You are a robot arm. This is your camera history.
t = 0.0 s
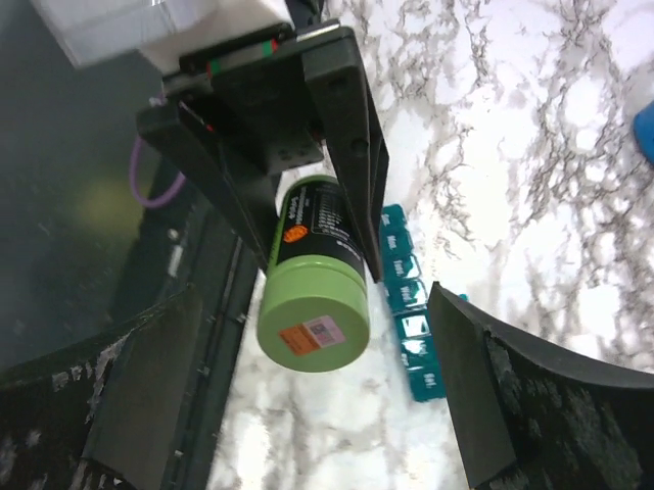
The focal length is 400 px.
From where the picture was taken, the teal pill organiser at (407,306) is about 40.0 cm away.
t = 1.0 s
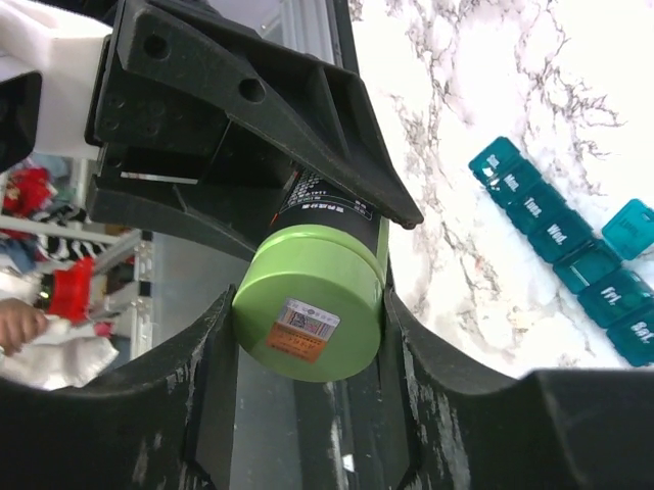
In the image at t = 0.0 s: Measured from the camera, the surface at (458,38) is 53.5 cm away.
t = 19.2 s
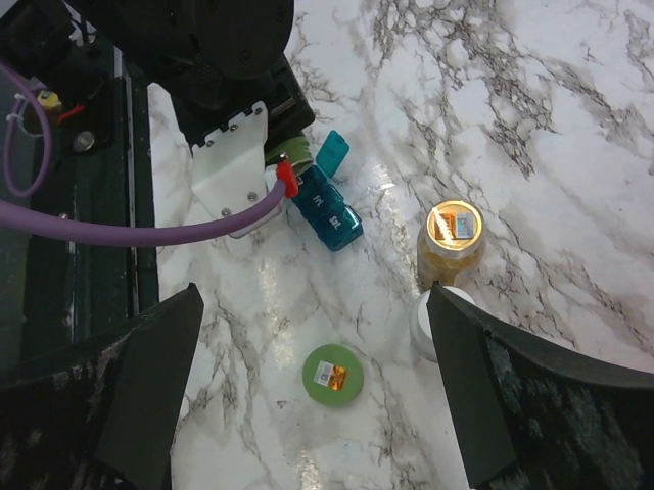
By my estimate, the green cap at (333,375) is 32.8 cm from the camera.
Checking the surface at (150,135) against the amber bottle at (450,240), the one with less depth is the amber bottle at (450,240).
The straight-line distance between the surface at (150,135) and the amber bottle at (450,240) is 38.9 cm.
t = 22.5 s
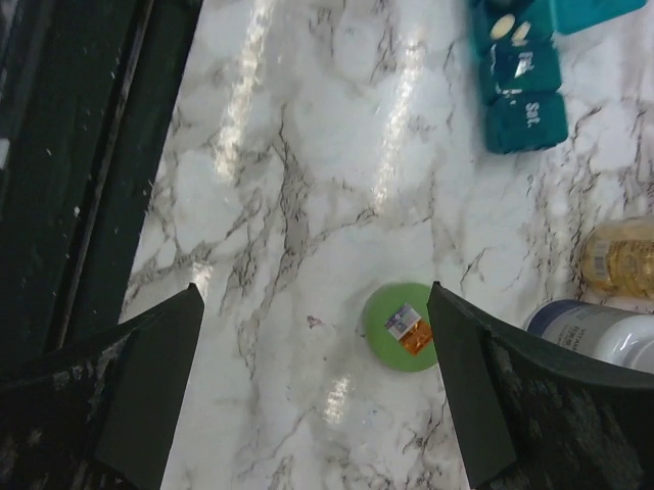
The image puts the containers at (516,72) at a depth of 21.5 cm.
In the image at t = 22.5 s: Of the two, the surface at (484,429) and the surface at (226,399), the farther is the surface at (226,399).
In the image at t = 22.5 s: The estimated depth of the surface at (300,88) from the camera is 23.3 cm.
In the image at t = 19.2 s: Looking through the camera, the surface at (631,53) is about 39.1 cm away.
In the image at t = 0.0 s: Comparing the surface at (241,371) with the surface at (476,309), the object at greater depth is the surface at (241,371).
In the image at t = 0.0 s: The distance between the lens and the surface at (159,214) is 48.6 cm.
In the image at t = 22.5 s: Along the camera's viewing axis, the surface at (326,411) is 23.3 cm out.
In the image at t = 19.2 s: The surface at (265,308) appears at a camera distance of 37.8 cm.
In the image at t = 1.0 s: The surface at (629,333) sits 26.2 cm from the camera.
